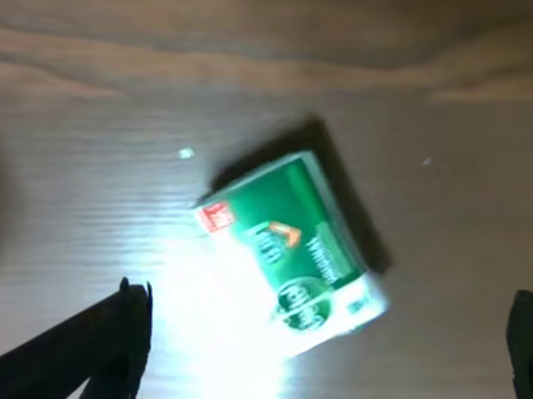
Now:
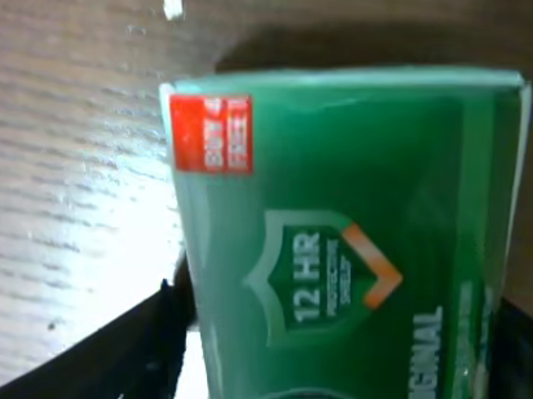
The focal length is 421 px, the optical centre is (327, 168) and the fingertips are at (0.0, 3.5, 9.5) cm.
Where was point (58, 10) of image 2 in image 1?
[140, 166]
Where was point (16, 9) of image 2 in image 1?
[121, 170]
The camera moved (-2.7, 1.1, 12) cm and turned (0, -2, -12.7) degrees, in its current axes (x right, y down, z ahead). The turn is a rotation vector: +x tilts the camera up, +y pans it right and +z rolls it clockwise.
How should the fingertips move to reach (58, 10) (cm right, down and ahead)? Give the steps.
Same point in image 1: (140, 166)
Lens distortion: small
Corrected for the turn = (140, 166) rotated by (0, 2, 12.7) degrees = (162, 127)
Parallax in y = 127 - 10 = 117 px
Pixels from centre = 127 - 168 = -41 px
Depth = (focal length * move down - pixels from centre * move ahead) / parallax = (421 * 1.1 - (-41) * 12) / 117 = (463.1 - (-492)) / 117 = 955.1 / 117 = 8.2 cm
Right of the camera = (x - centre x) * depth / focal length = (58 - 327) * 8.2 / 421 = -5.2 cm
Down from the camera = (y - centre y) * depth / focal length = (10 - 168) * 8.2 / 421 = -3.1 cm
From the fingertips = (right, down, depth) - fingertips = (-5.2, -3.1, 8.2) - (0.0, 3.5, 9.5) = (-5.2, -6.6, -1.3) cm
Is that point where the fingertips would close? no
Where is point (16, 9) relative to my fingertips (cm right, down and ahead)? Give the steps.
Same point in image 1: (121, 170)
Lens distortion: small
Corrected for the turn = (121, 170) rotated by (0, 2, 12.7) degrees = (143, 127)
Parallax in x = 143 - 16 = 127 px
Pixels from centre = 143 - 327 = -184 px
Depth = (focal length * move right - pixels from centre * move ahead) / parallax = (421 * (-2.7) - (-184) * 12) / 127 = (-1136.7 - (-2208)) / 127 = 1071.3 / 127 = 8.4 cm
Right of the camera = (x - centre x) * depth / focal length = (16 - 327) * 8.4 / 421 = -6.2 cm
Down from the camera = (y - centre y) * depth / focal length = (9 - 168) * 8.4 / 421 = -3.2 cm
From the fingertips = (right, down, depth) - fingertips = (-6.2, -3.2, 8.4) - (0.0, 3.5, 9.5) = (-6.2, -6.7, -1.1) cm
Is that point where the fingertips would close? no
